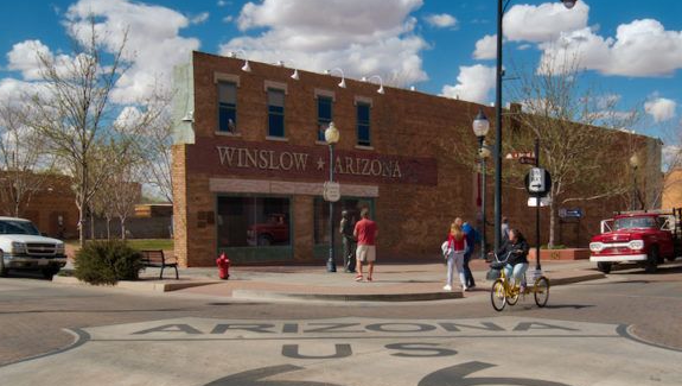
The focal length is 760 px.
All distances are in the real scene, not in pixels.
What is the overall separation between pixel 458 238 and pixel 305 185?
38.4 ft

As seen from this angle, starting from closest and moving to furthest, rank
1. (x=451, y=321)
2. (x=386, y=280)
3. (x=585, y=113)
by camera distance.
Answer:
1. (x=451, y=321)
2. (x=386, y=280)
3. (x=585, y=113)

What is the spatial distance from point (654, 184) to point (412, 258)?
71.3ft

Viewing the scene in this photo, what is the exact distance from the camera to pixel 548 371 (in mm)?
8311

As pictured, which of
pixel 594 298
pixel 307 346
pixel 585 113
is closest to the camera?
pixel 307 346

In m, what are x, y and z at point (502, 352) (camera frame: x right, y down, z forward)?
(2.05, 2.02, 9.54)

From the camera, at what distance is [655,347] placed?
397 inches

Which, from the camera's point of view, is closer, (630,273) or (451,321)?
(451,321)

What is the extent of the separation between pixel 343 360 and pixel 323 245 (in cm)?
2004

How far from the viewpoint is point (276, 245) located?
27.7 meters

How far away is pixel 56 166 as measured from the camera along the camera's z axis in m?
41.3

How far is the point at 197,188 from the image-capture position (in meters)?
25.3

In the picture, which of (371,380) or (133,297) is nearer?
(371,380)

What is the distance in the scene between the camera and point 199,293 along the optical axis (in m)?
18.4

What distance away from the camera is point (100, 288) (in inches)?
797

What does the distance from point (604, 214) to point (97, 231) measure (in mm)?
40180

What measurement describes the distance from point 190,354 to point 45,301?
8371mm

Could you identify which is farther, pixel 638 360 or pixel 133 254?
pixel 133 254

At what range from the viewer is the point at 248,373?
27.3ft

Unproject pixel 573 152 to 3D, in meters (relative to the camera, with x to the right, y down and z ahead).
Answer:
(10.07, -1.74, 32.49)

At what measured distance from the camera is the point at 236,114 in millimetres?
26556

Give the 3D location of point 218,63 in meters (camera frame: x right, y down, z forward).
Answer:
(-4.12, -4.38, 26.12)

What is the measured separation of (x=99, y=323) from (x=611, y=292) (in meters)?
11.9
